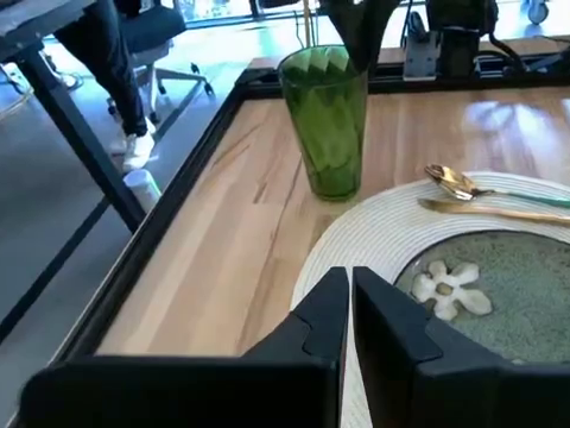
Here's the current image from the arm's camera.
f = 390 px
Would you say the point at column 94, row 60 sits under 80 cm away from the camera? No.
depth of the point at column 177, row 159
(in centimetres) About 224.7 cm.
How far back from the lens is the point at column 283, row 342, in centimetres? About 6.2 cm.
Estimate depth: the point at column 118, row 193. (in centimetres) About 147.1 cm.
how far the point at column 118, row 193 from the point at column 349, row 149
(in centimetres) About 126.1 cm.
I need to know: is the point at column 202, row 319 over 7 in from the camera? Yes.
